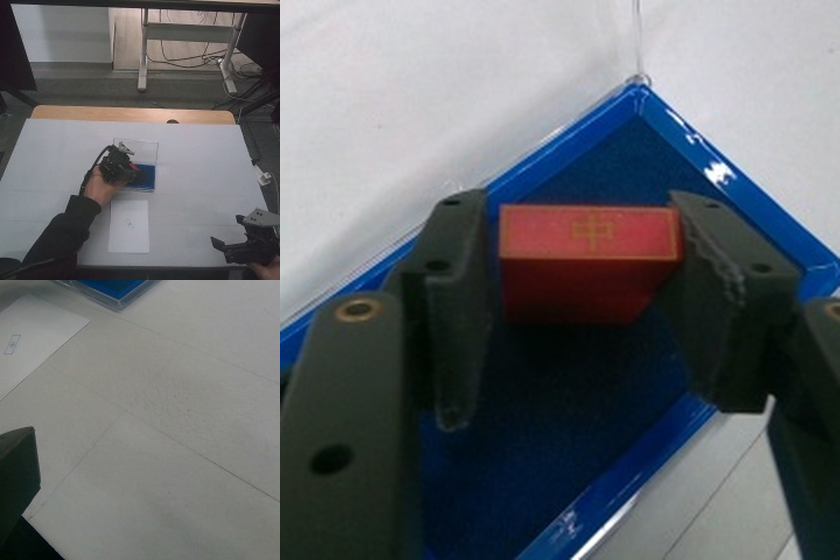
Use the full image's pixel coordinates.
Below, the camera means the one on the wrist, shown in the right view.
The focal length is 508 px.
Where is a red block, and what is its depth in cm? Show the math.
Position in the image: (589, 265)
Edges: (500, 265), (677, 265)
Size in the image = 677 - 500 = 177 px
Physical size ≈ 2.9 cm
Distance = focal length × physical size / size in the image = 508 × 2.9 / 177 = 8.3 cm
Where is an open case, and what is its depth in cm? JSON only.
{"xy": [573, 395], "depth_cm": 12.2}
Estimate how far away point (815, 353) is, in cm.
6.4
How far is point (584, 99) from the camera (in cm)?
17.1
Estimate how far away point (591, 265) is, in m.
0.082
